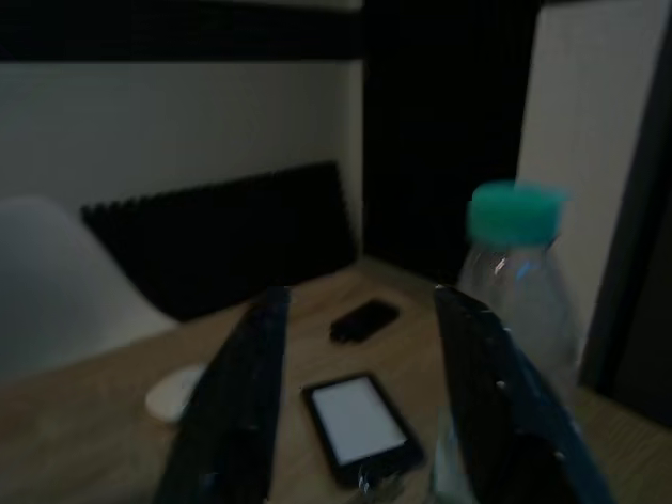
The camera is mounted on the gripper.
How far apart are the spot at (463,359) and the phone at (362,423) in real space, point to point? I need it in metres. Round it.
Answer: About 0.28 m
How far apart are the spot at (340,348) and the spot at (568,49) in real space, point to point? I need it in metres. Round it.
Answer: About 0.52 m
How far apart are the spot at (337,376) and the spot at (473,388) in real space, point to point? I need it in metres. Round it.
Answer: About 0.35 m
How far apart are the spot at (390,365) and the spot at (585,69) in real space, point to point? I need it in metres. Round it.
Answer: About 0.50 m
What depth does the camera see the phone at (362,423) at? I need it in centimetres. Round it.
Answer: About 34 cm
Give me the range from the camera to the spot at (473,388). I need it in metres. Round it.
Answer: About 0.08 m
